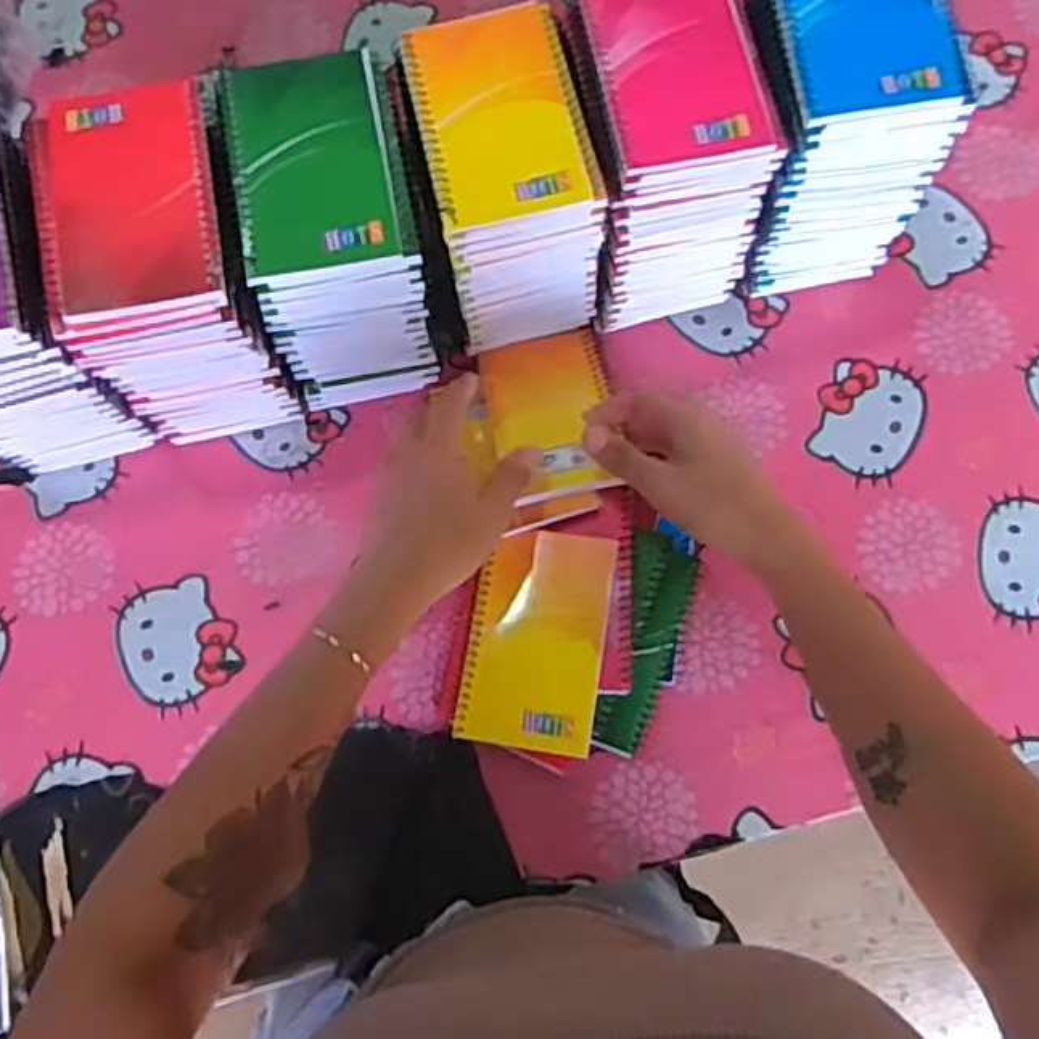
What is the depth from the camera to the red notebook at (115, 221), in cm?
48.4
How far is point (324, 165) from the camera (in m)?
0.49
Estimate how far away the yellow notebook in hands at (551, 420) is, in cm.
61.2
